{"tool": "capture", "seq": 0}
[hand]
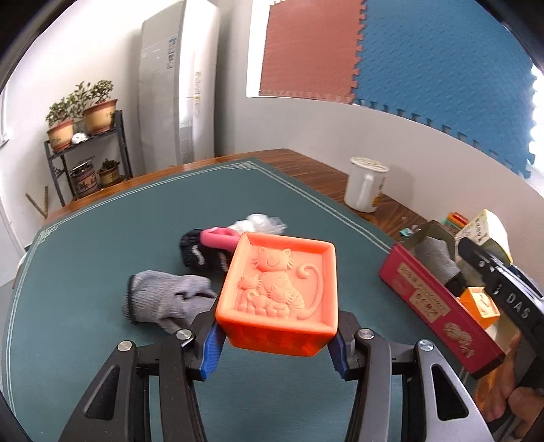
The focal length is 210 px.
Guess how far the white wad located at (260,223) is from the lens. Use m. 0.30 m
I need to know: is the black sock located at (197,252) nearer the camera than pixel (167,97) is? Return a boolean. true
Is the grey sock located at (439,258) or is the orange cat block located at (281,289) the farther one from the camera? the grey sock
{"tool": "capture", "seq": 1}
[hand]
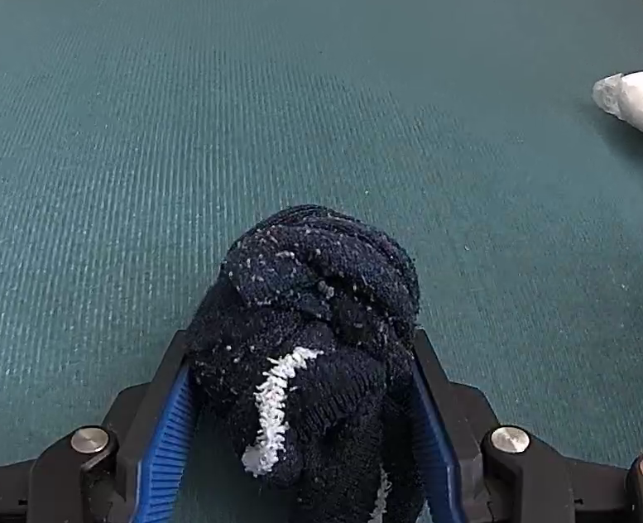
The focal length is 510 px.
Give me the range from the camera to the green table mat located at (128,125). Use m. 0.18 m
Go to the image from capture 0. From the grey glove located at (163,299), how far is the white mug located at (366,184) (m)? 0.38 m
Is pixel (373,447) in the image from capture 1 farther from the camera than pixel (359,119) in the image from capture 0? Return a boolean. false
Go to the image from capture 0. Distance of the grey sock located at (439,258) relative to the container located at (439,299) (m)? 0.09 m
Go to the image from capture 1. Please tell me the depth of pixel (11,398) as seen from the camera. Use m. 0.12 m
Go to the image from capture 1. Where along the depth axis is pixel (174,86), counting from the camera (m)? 0.19 m
